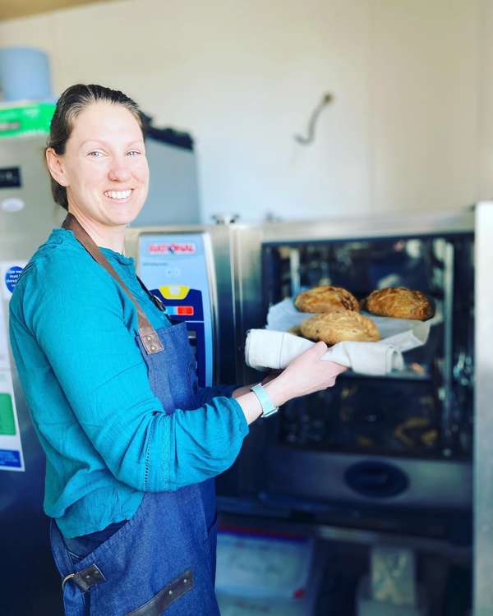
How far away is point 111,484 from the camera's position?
829 mm

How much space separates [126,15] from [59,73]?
1.38 feet

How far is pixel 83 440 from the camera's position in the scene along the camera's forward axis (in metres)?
0.81

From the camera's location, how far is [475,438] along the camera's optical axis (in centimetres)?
101

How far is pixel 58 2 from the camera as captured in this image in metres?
2.28

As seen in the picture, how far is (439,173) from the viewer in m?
2.06

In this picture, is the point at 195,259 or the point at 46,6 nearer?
the point at 195,259

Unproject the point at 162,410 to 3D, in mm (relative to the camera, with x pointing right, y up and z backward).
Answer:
(-126, -153, -781)

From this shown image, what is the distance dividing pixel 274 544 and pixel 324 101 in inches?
67.3

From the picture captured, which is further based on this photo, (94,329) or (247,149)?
(247,149)

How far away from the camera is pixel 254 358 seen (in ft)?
3.15

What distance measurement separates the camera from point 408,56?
2.02m

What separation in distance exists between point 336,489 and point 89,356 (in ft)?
3.03

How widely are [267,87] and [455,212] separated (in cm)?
137

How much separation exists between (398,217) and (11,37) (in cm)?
227

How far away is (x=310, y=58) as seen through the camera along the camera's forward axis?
213cm

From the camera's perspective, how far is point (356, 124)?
2.12m

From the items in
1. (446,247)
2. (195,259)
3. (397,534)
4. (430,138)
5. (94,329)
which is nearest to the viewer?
(94,329)

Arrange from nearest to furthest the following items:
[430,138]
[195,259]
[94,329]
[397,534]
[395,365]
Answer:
[94,329]
[395,365]
[195,259]
[397,534]
[430,138]

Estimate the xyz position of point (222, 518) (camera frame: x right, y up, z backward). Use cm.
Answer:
(-9, -74, -184)

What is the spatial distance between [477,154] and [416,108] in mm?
295

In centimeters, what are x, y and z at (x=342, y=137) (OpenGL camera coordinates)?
(39, 70, -215)

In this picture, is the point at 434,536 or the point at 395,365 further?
the point at 434,536
